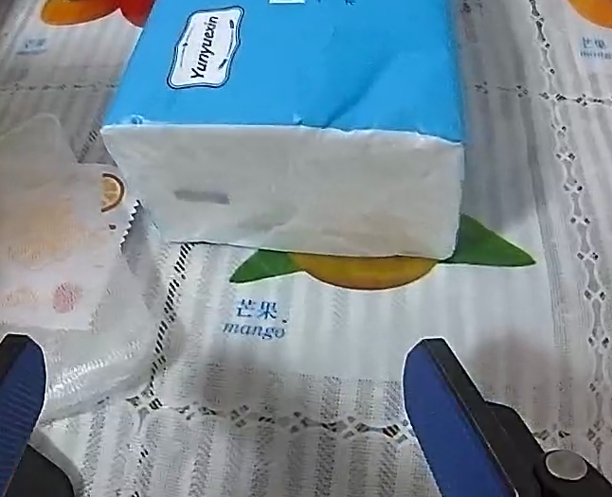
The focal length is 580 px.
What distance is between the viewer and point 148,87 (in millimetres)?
136

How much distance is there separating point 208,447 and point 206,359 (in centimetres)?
2.5

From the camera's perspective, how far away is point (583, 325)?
15.5cm

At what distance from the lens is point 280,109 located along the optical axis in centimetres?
12.8

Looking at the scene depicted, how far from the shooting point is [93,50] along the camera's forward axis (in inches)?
9.12

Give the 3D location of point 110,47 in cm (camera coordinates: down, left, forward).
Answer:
(-8.7, 8.4, 23.2)

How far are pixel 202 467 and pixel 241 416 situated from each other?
0.017 meters

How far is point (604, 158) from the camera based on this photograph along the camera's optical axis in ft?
0.597

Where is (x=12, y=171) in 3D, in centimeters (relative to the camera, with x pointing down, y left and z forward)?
(-2.7, 10.8, 19.5)

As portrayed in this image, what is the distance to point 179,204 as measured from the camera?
16.0cm

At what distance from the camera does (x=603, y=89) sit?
197 mm

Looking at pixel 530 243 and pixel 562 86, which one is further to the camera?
pixel 562 86

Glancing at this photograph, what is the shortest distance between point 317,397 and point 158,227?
0.070 metres

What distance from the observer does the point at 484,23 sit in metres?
0.218

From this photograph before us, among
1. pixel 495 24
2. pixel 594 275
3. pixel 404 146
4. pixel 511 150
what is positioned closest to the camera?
pixel 404 146

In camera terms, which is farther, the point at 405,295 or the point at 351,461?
the point at 405,295

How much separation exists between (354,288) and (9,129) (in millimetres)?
154

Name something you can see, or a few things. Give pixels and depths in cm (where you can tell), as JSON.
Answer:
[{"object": "clear plastic packet", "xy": [44, 250]}, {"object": "blue tissue pack", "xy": [299, 61], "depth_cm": 13.3}]
